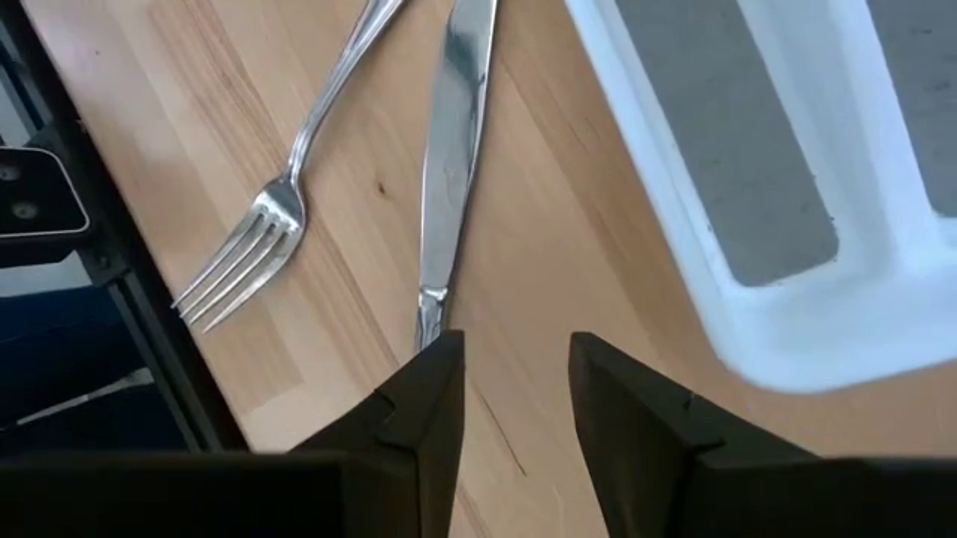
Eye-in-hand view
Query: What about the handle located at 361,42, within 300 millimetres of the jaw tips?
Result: yes
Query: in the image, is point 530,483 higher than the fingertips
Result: No.
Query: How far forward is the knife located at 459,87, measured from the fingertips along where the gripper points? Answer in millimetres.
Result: Still 93 millimetres.
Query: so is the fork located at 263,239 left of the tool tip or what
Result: yes
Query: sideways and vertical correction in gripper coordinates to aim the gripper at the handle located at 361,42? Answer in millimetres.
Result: The gripper should go 55 millimetres left and 72 millimetres up.
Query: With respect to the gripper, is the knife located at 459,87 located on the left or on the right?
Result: Left!
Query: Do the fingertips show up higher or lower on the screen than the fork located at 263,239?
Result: The fingertips are lower in the camera image.
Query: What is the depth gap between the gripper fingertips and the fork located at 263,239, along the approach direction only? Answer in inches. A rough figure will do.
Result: About 4 inches.
